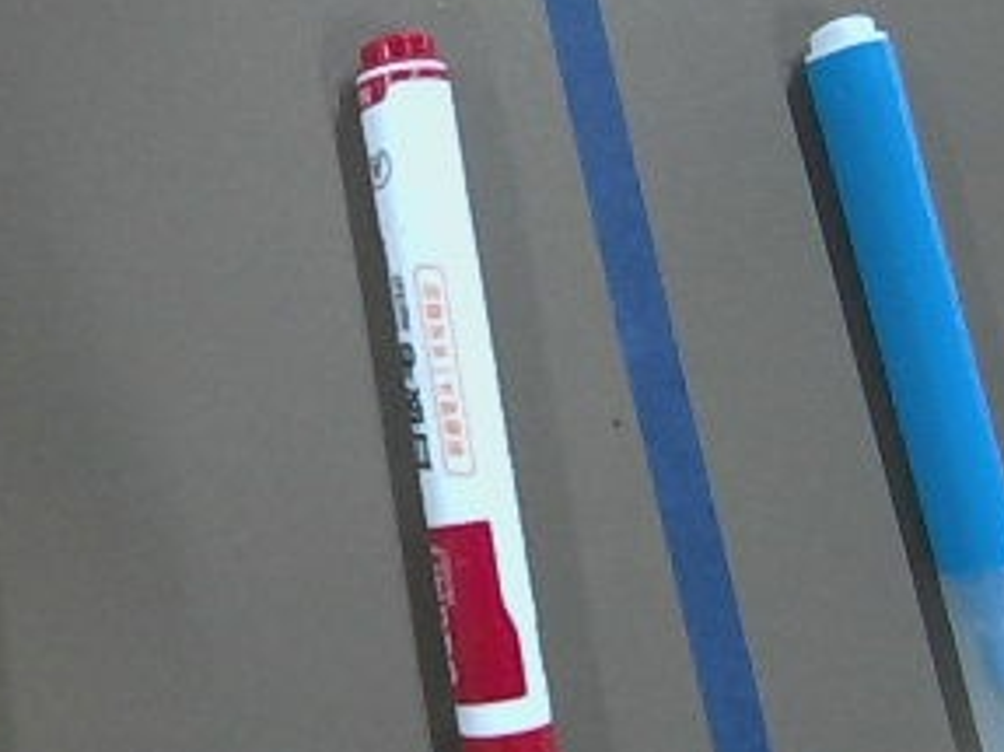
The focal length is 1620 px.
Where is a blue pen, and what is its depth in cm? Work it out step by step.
Position in the image: (855, 82)
Endpoints: (898, 412), (982, 390)
Span in pixels = √((982 − 898)² + (412 − 390)²) = 87 px
True span ≈ 1.5 cm
Distance from the camera = focal length × true span ÷ span in pixels = 1620 × 1.5 ÷ 87 = 27.9 cm
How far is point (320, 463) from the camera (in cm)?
26.8
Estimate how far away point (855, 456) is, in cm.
28.6
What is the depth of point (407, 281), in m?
0.26
